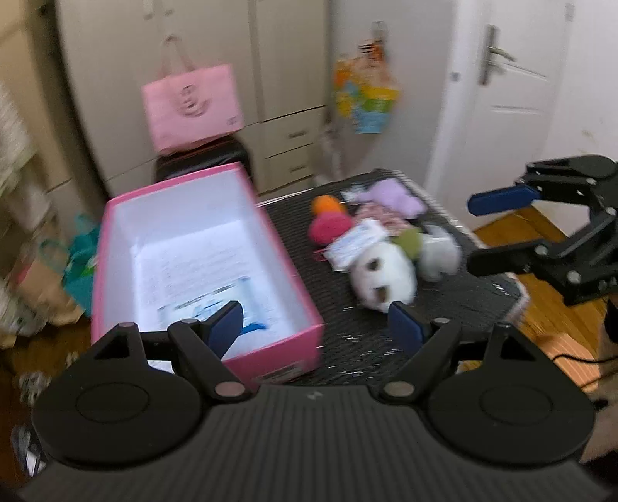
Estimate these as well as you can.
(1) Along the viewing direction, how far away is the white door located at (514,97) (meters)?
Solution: 0.856 meters
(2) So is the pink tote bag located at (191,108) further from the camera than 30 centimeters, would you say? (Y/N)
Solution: Y
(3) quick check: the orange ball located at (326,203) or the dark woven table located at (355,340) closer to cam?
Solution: the dark woven table
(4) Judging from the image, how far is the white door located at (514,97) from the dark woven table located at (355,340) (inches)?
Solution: 45.8 inches
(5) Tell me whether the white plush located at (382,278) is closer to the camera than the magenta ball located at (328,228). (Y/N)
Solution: Y
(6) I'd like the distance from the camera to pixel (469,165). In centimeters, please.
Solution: 100.0 centimeters
